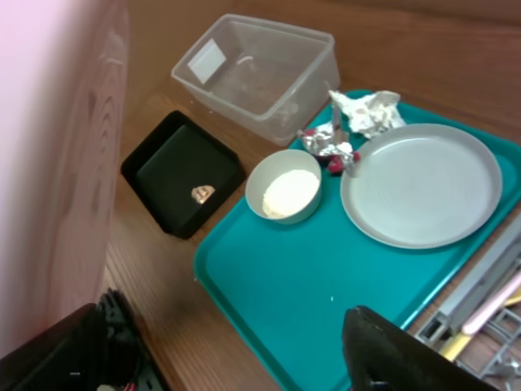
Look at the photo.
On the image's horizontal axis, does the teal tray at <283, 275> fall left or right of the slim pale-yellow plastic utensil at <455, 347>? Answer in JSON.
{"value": "left"}
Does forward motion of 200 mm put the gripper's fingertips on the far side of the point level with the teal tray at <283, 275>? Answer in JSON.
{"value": false}
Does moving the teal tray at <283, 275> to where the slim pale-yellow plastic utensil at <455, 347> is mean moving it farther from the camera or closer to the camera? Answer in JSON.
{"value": "closer"}
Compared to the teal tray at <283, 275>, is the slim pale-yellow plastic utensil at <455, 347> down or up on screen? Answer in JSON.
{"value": "down"}
